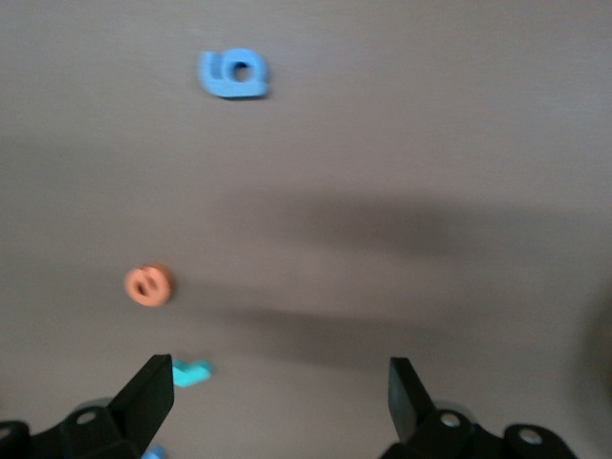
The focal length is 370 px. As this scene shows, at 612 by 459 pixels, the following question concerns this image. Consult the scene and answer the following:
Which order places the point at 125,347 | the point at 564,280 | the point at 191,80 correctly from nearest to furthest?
the point at 191,80 → the point at 564,280 → the point at 125,347

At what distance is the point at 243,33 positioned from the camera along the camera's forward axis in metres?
0.20

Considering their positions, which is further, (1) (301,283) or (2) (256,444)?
(2) (256,444)

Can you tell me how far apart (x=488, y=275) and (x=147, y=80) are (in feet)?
0.75

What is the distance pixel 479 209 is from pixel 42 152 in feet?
0.85

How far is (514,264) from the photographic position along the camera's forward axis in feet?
0.72

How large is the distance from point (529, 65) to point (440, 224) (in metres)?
0.10

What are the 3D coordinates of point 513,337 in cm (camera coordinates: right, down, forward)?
(13.1, 6.7, 23.3)

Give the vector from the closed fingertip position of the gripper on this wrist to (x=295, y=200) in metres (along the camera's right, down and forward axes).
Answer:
(0.003, -0.078, 0.053)

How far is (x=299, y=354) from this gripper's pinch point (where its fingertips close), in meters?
0.08

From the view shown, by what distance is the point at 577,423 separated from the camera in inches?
9.72

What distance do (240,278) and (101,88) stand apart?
5.29 inches

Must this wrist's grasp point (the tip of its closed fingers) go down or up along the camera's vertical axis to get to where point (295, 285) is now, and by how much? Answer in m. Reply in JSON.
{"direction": "up", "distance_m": 0.026}

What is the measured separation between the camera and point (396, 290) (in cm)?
22.9

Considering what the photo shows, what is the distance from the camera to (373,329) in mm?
236

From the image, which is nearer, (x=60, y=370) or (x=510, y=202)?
(x=510, y=202)

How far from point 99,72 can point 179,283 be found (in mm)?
130

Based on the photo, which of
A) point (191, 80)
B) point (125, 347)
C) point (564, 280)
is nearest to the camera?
point (191, 80)

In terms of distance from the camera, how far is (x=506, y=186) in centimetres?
21.0

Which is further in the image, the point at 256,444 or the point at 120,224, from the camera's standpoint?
the point at 256,444

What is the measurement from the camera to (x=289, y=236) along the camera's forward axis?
223mm

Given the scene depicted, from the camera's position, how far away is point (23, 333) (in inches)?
9.80

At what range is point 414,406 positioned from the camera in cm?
11.4

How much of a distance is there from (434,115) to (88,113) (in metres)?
0.19

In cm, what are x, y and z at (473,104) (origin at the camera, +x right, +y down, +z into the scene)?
(8.9, -6.8, 19.9)

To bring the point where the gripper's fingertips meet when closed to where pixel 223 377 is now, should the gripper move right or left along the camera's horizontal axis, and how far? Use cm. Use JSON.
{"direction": "left", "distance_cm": 4.7}

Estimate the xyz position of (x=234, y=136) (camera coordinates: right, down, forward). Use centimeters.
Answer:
(-4.2, -5.4, 20.9)
